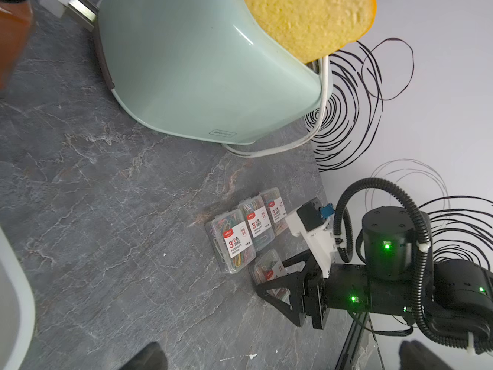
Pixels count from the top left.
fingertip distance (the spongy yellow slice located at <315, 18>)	231 mm
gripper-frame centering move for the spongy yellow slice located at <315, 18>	right 28 mm and up 128 mm
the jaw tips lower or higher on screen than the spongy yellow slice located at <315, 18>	lower
